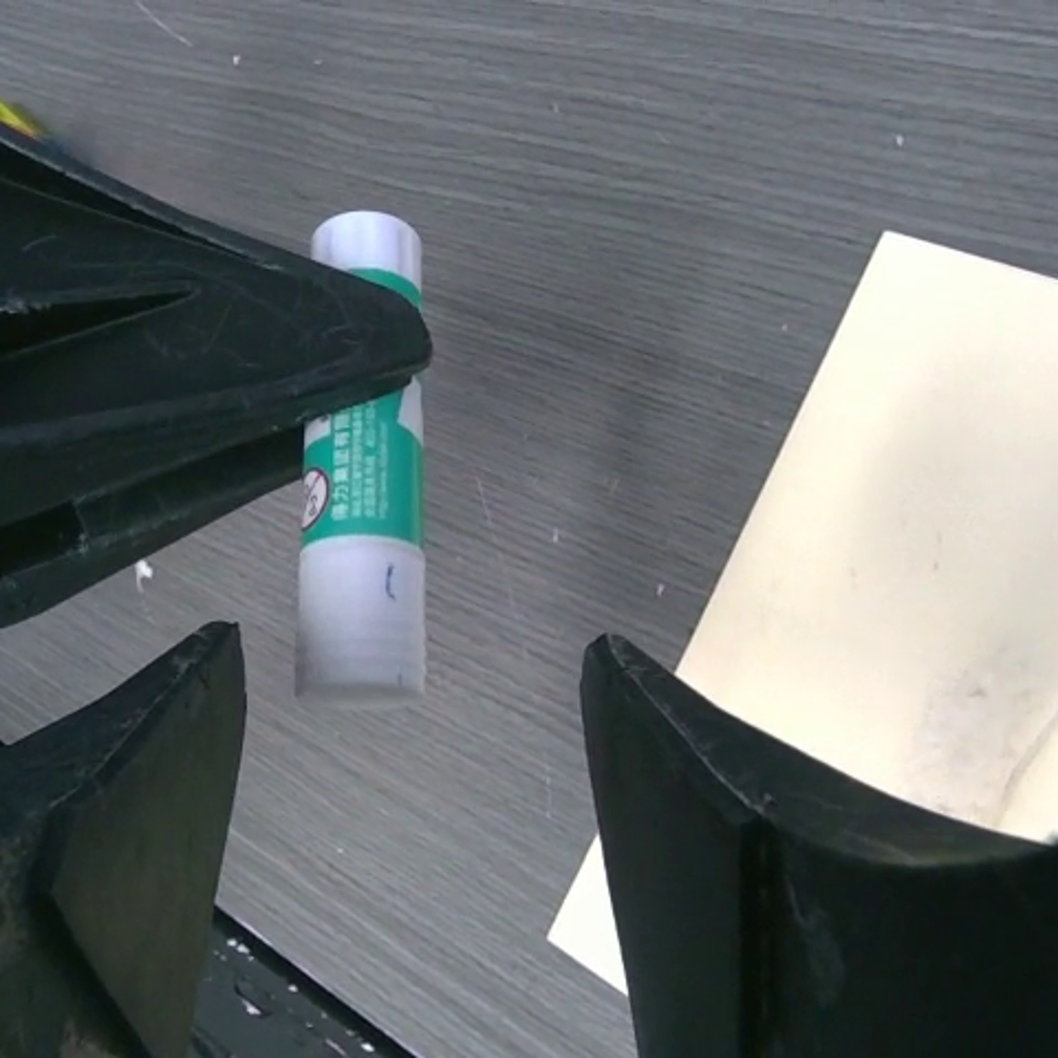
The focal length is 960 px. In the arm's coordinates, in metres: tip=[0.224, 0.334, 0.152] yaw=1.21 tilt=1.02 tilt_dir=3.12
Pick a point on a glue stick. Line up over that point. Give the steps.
Glue stick: at (360, 556)
Where the gripper would land: (410, 656)
Error right in the picture ≈ -0.002 m
Error up in the picture ≈ 0.015 m
Picture right, in the arm's axes = (cos(yaw), sin(yaw)) = (cos(1.21), sin(1.21)) = (0.353, 0.936)
Picture up, in the arm's axes = (-sin(yaw), cos(yaw)) = (-0.936, 0.353)
Move = error right · picture right + error up · picture up = -0.002 · (0.353, 0.936) + 0.015 · (-0.936, 0.353) = (-0.015, 0.003) m
New position = tip + move = (0.224, 0.334) + (-0.015, 0.003) = (0.209, 0.337) m
Distance to move = √((-0.015)² + 0.003²) = 0.015 m
Lined up before the move (within 0.02 m)? 0.015 < 0.02, so yes
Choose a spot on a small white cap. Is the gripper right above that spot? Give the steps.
Small white cap: at (360, 241)
Where the gripper would land: (410, 656)
Error right in the picture ≈ -0.008 m
Error up in the picture ≈ 0.067 m
Picture right, in the arm's axes = (cos(yaw), sin(yaw)) = (cos(1.21), sin(1.21)) = (0.353, 0.936)
Picture up, in the arm's axes = (-sin(yaw), cos(yaw)) = (-0.936, 0.353)
Move = error right · picture right + error up · picture up = -0.008 · (0.353, 0.936) + 0.067 · (-0.936, 0.353) = (-0.066, 0.016) m
New position = tip + move = (0.224, 0.334) + (-0.066, 0.016) = (0.158, 0.350) m
Distance to move = √((-0.066)² + 0.016²) = 0.068 m
Lined up (within 0.02 m)? 0.068 ≥ 0.02, so no
